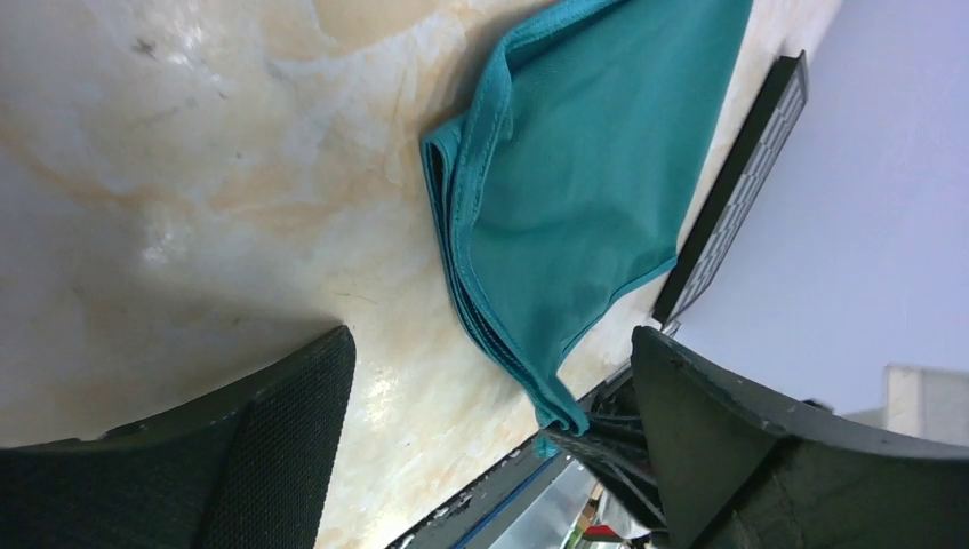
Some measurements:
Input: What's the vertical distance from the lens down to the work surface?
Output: The camera is at 0.093 meters.
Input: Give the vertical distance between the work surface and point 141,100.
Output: Its height is 0.000 meters.
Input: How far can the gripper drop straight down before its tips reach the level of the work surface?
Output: I'd estimate 0.035 meters.
